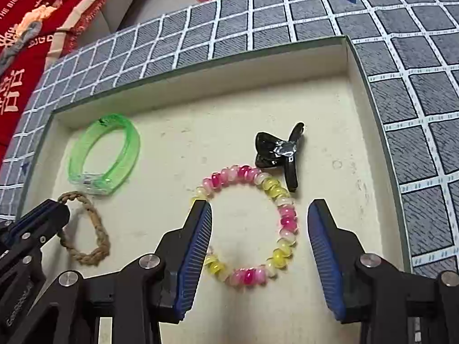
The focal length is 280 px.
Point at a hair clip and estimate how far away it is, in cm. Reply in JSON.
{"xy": [282, 152], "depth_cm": 16.1}
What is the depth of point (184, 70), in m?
0.20
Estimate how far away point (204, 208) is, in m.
0.11
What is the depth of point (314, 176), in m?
0.17
